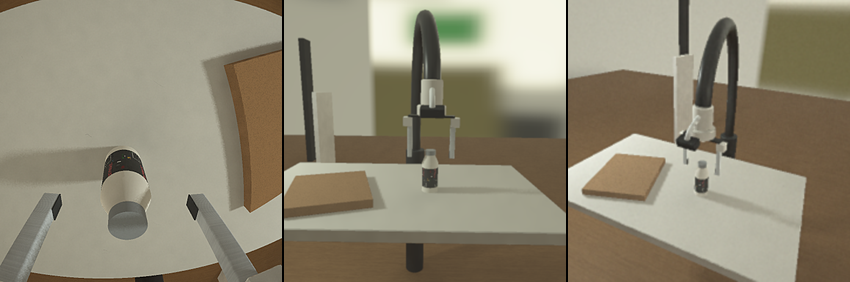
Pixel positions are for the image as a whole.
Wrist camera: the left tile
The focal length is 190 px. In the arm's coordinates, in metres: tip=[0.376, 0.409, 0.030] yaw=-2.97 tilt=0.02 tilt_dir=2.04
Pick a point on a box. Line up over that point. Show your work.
Box: pixel (276, 120)
Where the gripper would land: (123, 182)
Offset right in the picture ≈ 0.229 m
Offset up in the picture ≈ 0.060 m
Picture right, in the arm's axes = (cos(yaw), sin(yaw)) = (cos(-2.97), sin(-2.97)) = (-0.985, -0.171)
Picture up, in the arm's axes = (-sin(yaw), cos(yaw)) = (0.171, -0.985)
Move = offset right · picture right + offset up · picture up = 0.229 · (-0.985, -0.171) + 0.060 · (0.171, -0.985) = (-0.215, -0.098) m
Target = tip + move = (0.376, 0.409) + (-0.215, -0.098) = (0.161, 0.311) m
Length of the move = √((-0.215)² + (-0.098)²) = 0.236 m
Lined up before the move (within 0.02 m)? 0.236 ≥ 0.02, so no
